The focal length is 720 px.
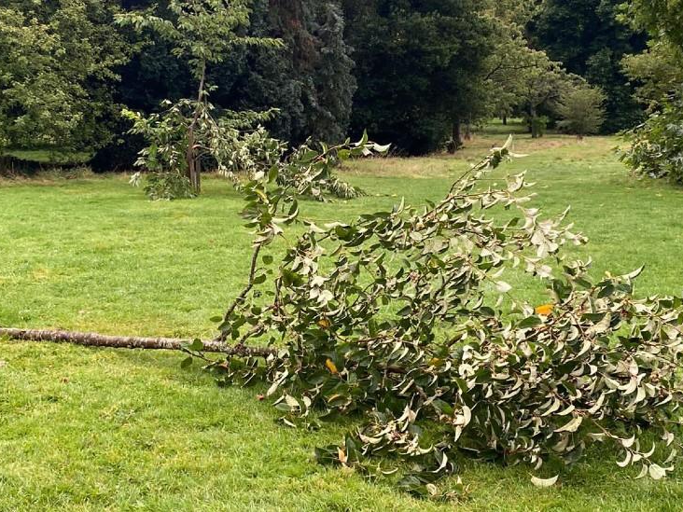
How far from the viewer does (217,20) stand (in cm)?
1554

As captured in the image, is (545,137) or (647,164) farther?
(545,137)

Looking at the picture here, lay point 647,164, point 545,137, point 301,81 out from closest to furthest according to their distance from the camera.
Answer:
point 647,164 < point 301,81 < point 545,137

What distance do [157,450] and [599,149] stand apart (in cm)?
3180

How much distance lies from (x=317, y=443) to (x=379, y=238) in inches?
44.9

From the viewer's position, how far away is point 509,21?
1679 inches

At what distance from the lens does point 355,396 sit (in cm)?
397

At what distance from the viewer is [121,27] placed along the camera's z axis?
62.8ft

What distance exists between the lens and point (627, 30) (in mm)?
47384

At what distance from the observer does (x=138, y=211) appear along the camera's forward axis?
12.6 meters

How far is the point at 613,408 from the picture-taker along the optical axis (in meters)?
3.51

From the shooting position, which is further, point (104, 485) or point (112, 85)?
point (112, 85)

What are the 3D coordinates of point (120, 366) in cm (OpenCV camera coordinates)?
(-144, 72, 461)

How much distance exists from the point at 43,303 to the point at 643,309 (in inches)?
192

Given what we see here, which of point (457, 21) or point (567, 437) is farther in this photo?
point (457, 21)

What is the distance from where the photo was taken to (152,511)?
9.49 ft

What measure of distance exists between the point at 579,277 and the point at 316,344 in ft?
4.67

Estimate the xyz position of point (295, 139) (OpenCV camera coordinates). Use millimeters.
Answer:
(-1493, -3757, 23077)

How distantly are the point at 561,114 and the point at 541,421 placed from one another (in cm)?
4307

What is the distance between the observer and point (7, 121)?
1662 cm

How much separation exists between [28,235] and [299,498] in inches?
313

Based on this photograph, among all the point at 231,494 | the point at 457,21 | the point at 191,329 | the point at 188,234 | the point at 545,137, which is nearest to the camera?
the point at 231,494

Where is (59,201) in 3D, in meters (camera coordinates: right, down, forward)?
(-5.47, -1.05, 13.62)
